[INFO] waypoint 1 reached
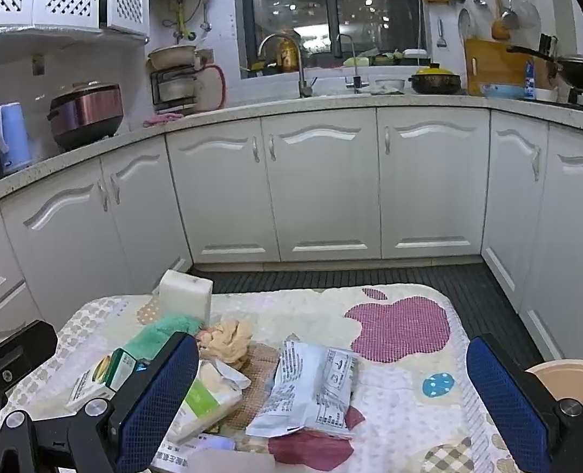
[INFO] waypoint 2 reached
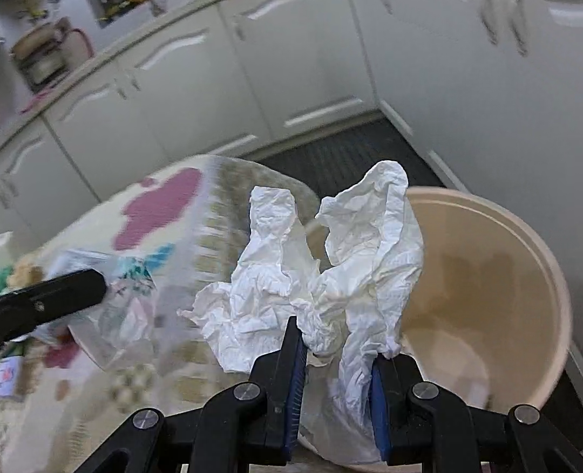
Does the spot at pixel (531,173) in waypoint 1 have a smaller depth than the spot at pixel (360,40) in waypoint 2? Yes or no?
Yes.

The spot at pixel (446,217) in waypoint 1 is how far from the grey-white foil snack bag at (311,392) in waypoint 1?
About 1.26 m.

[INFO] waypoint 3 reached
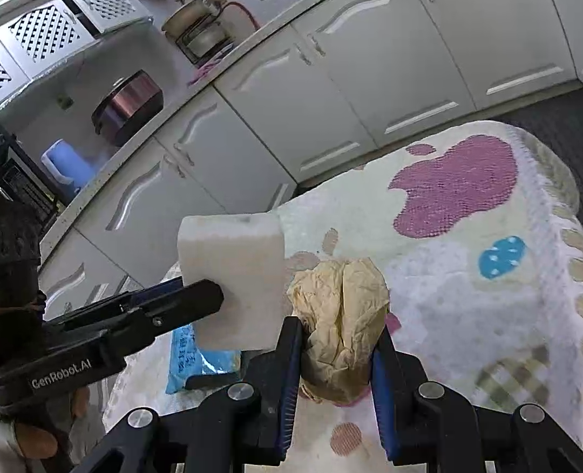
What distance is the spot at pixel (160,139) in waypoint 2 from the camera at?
About 1.33 m.

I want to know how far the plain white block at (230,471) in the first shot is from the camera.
About 0.18 m.

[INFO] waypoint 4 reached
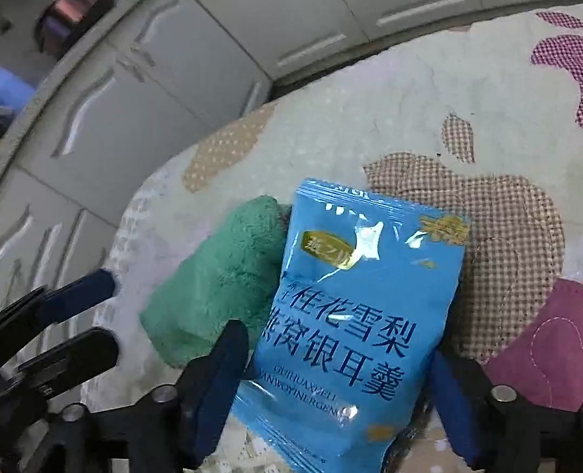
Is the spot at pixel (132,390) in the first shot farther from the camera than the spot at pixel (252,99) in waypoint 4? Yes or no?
No.

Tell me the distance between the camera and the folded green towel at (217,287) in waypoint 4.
About 0.14 m.

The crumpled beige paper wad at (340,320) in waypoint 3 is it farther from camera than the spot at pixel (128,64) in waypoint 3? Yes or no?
No.

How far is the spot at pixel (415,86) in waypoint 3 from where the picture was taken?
About 1.12 m.

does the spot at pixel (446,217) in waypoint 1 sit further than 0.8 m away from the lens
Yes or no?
Yes.

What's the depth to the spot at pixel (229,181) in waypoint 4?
About 0.26 m.

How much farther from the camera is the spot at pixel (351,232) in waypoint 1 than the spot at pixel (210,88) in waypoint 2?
0.22 m.

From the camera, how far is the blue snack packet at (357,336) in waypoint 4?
About 0.10 m.

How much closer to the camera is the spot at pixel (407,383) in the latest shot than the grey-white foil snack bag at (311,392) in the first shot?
0.16 m.

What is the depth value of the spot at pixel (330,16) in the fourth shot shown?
About 1.02 m.

